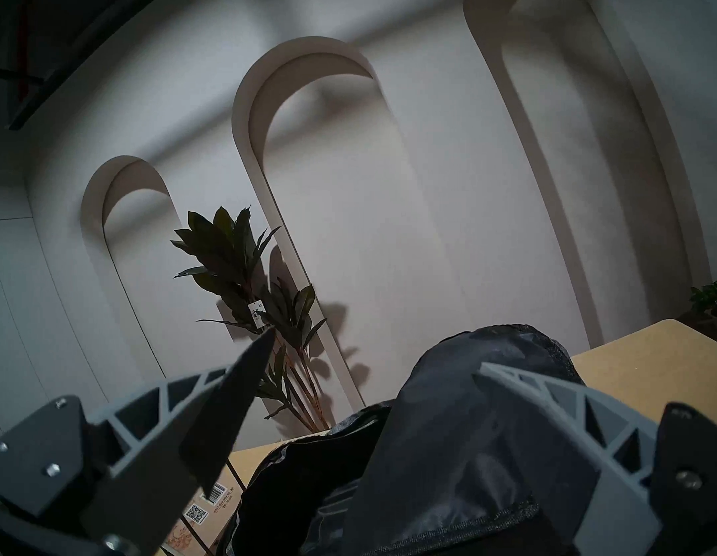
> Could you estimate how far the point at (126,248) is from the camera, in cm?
206.1 cm
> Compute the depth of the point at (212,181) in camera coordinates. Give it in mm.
1683 mm
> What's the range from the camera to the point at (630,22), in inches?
46.3 in
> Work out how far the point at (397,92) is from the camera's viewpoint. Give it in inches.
57.4 in
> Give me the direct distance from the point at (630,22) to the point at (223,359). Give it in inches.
117.9 in
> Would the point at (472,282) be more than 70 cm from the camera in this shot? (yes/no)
yes
